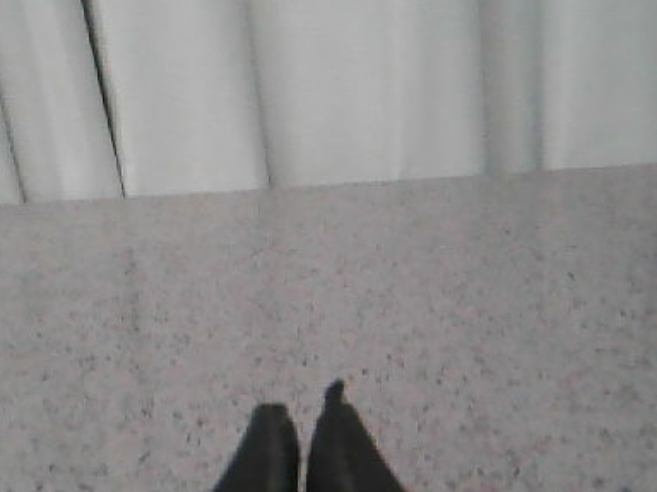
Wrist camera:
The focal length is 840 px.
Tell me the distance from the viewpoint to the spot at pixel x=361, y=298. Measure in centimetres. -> 42.6 centimetres
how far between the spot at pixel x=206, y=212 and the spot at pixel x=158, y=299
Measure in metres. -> 0.136 metres
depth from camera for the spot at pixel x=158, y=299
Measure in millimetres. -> 439 millimetres
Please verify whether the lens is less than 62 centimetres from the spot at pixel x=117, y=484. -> yes
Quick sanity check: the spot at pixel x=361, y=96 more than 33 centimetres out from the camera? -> yes
